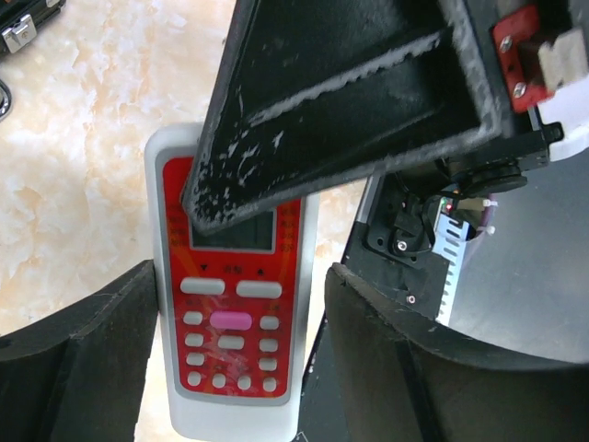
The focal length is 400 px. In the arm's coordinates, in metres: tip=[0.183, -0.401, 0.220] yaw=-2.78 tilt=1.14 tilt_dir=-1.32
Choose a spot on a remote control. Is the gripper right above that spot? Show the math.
Remote control: at (234, 273)
Spot straight below the gripper: (239, 272)
Gap right in the image: about -0.006 m
Gap up in the image: about -0.003 m
Image right, in the arm's axes = (cos(yaw), sin(yaw)) = (cos(-2.78), sin(-2.78)) = (-0.935, -0.354)
Image up, in the arm's axes = (-sin(yaw), cos(yaw)) = (0.354, -0.935)
Move = gap right * image right + gap up * image up = -0.006 * (-0.935, -0.354) + (-0.003) * (0.354, -0.935) = (0.005, 0.005) m
Goal = tip + move = (0.183, -0.401) + (0.005, 0.005) = (0.188, -0.396) m
Distance to move = sqrt(0.005^2 + 0.005^2) = 0.007 m
Lined up (within 0.02 m)? 0.007 < 0.02, so yes
